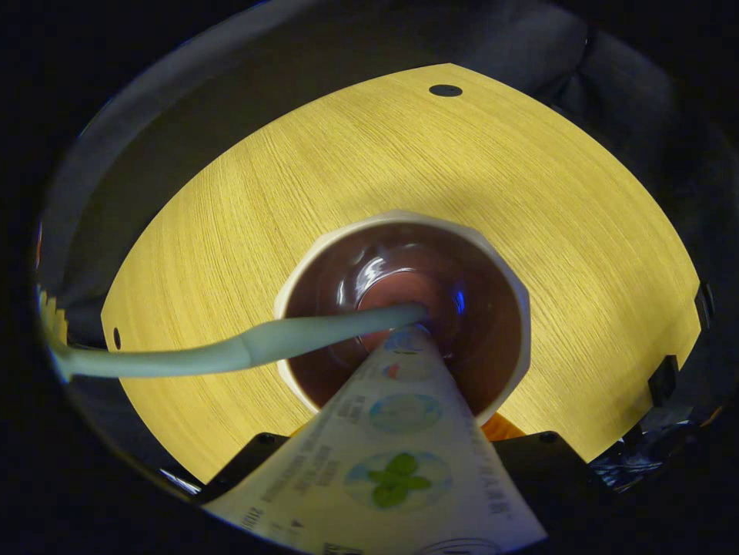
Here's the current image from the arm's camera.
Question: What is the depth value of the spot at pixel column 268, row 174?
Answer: Looking through the camera, the spot at pixel column 268, row 174 is about 25.3 cm away.

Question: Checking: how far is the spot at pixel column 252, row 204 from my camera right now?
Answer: The spot at pixel column 252, row 204 is at a depth of 25.3 cm.

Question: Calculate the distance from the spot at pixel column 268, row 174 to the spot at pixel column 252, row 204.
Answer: The spot at pixel column 268, row 174 and the spot at pixel column 252, row 204 are 4.4 cm apart.

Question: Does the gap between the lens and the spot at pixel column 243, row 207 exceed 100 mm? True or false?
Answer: true

